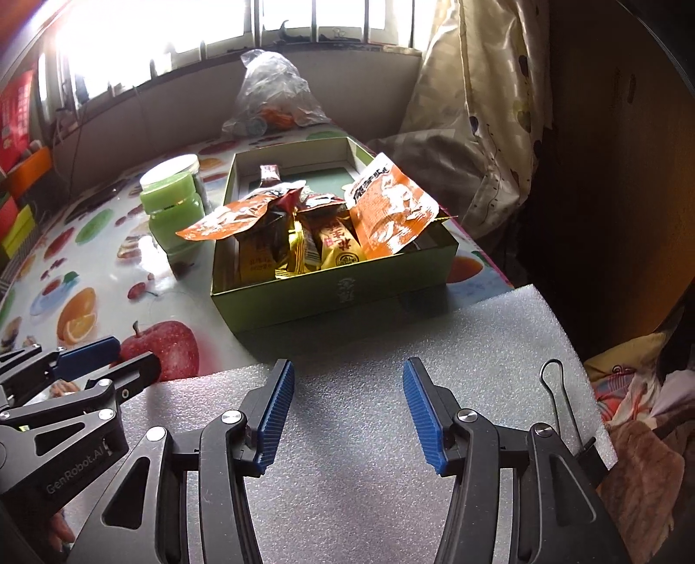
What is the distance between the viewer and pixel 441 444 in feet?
0.222

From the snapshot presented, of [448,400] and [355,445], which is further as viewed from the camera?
[355,445]

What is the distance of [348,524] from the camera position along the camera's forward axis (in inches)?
3.32

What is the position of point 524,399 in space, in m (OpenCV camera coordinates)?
(0.096, 0.056, 0.113)

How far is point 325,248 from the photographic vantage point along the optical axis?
0.174 m

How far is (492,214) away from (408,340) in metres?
0.493

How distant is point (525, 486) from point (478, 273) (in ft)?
0.534

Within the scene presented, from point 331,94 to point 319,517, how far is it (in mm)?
777

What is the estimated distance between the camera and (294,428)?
116 millimetres

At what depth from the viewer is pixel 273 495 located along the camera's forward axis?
0.093m

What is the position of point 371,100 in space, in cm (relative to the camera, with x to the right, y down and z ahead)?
(6.9, -53.2, 58.8)

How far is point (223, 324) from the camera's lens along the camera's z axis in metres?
0.160

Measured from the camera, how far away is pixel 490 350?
136mm

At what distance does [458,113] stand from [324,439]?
2.469 ft

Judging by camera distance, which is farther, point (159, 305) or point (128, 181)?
point (128, 181)

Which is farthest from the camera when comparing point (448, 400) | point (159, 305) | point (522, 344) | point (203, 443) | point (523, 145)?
point (523, 145)

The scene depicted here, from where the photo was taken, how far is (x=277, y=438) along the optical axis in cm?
8.1

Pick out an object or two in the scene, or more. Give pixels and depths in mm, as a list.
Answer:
- box (339,295): 156 mm
